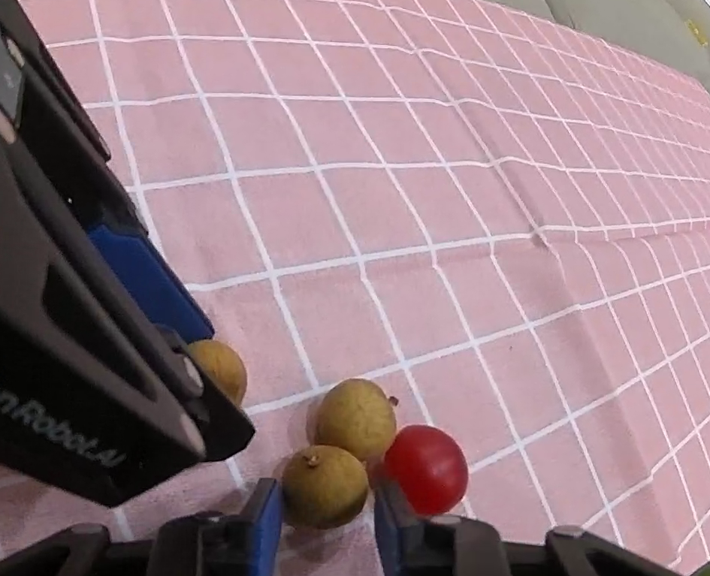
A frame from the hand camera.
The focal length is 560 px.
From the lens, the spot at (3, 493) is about 0.128 m away.
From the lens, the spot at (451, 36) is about 0.369 m away.
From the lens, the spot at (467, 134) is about 0.308 m away.
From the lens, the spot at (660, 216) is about 0.387 m away.
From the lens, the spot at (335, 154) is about 0.251 m away.
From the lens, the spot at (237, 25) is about 0.272 m away.
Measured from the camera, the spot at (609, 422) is 0.250 m away.
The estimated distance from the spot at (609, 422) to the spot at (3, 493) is 0.255 m.
